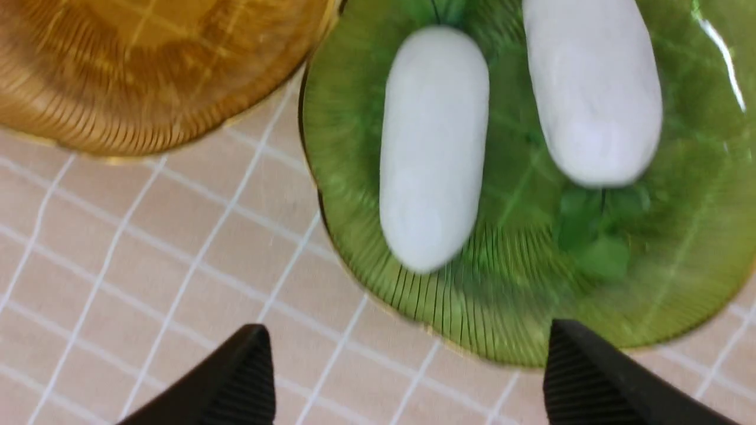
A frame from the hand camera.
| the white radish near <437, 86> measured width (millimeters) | 51 |
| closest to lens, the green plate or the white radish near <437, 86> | white radish |
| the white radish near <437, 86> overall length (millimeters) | 126 |
